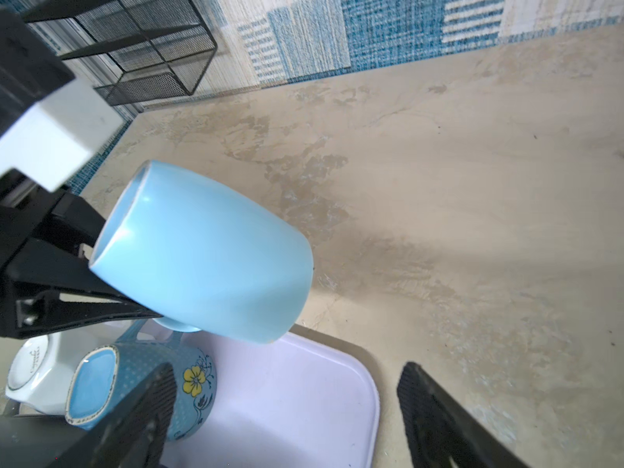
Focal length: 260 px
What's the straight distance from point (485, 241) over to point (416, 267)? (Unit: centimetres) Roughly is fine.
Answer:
About 7 cm
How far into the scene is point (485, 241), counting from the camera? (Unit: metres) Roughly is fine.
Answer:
About 0.26 m
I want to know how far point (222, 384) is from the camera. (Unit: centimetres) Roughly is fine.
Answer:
About 27 cm
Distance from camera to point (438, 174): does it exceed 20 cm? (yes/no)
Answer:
Yes
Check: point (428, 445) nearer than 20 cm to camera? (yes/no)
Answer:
Yes
